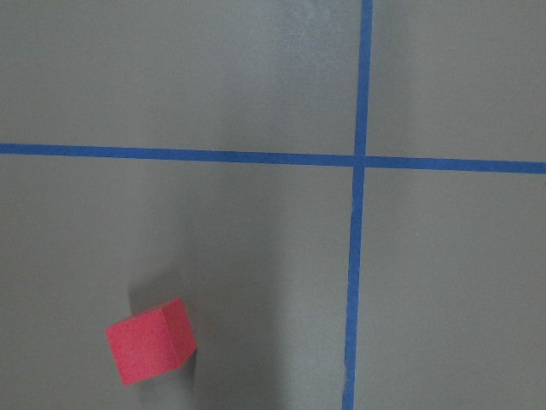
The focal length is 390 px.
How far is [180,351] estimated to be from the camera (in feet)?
1.06

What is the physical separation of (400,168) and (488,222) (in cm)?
9.1

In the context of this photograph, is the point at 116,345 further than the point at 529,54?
No

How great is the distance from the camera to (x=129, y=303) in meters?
0.37

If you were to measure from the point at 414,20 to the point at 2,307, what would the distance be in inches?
18.61

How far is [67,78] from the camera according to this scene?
1.244 feet

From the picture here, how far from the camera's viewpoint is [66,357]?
0.38 meters

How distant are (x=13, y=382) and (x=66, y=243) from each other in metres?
0.15

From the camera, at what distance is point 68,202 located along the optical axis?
378 millimetres

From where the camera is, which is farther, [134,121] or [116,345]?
[134,121]

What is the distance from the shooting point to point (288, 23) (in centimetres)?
36.4

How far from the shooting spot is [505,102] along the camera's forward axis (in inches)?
13.74

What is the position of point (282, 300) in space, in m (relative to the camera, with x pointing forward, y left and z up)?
(0.362, -0.009, -0.089)

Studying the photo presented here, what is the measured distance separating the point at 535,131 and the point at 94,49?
414 mm

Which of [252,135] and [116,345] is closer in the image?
[116,345]

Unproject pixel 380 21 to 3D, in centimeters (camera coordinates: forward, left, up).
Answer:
(35.8, -9.7, 16.5)

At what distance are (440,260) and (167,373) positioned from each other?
27.2cm

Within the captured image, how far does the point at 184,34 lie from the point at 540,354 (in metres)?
0.43

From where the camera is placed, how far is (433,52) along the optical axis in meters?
0.35

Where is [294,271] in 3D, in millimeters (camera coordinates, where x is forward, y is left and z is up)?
(362, -20, -62)

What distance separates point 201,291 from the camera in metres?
0.37
